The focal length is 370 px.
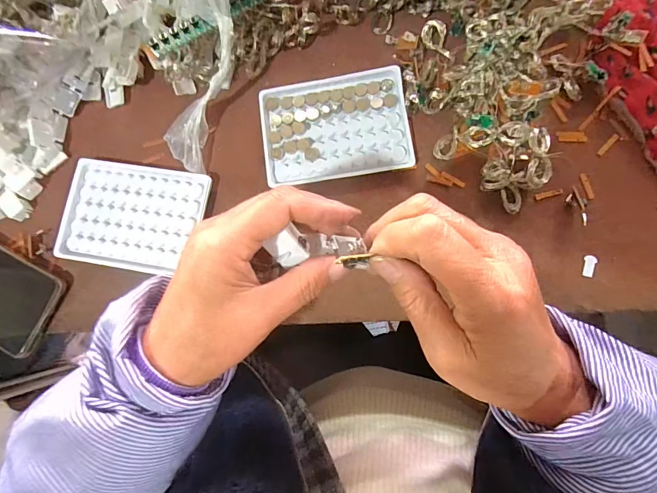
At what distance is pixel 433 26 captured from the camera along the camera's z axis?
330 millimetres

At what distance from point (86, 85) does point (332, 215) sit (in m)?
0.322

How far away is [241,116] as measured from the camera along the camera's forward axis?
354mm

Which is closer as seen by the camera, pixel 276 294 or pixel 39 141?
pixel 276 294

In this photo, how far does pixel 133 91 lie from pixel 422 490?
427 mm

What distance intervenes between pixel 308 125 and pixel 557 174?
219 mm

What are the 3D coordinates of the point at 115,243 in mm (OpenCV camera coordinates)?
(-195, -3, 338)

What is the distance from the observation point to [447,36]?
0.342 metres

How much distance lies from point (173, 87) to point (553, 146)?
348 mm

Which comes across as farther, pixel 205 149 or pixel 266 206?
pixel 205 149

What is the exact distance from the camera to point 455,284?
6.44 inches

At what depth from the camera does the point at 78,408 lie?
192mm

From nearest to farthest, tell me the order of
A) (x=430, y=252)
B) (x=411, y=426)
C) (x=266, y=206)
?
(x=430, y=252) < (x=266, y=206) < (x=411, y=426)

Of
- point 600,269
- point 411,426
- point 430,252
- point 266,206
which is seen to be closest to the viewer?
point 430,252

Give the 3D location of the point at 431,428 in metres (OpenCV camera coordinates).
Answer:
(0.092, 0.162, 0.330)

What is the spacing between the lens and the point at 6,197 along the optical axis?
13.85 inches

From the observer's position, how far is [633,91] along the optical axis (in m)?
0.304

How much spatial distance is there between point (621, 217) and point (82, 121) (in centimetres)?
50.2

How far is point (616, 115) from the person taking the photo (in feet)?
1.013

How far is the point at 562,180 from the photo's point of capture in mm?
312

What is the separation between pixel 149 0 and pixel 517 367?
0.419 m

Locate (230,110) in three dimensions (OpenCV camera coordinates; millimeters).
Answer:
(-94, -131, 355)

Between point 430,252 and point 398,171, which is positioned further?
point 398,171
